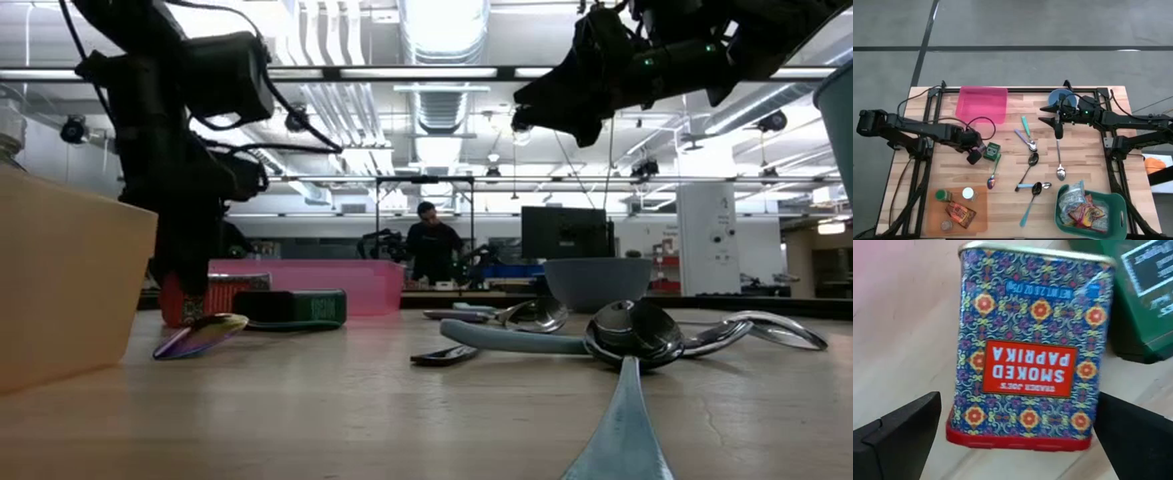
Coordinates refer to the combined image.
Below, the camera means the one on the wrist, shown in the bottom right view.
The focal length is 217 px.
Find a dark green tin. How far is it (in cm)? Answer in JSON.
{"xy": [1157, 300], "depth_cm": 9.8}
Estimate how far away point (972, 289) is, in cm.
7.8
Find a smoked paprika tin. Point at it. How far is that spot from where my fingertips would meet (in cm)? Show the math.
Where the fingertips would meet: pixel (1015, 399), depth ≈ 11.0 cm
Smoked paprika tin: pixel (1027, 346), depth ≈ 8.2 cm
Ahead = object depth - fingertip depth = 8.2 - 11.0 = -2.8 cm
Right of the fingertips ≈ 0.2 cm
Down from the fingertips ≈ -2.5 cm
Total distance = √(ahead² + right² + down²) = √((-2.8)² + 0.2² + (-2.5)²) = 3.8 cm
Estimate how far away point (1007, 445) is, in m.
0.08
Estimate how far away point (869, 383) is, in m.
0.13
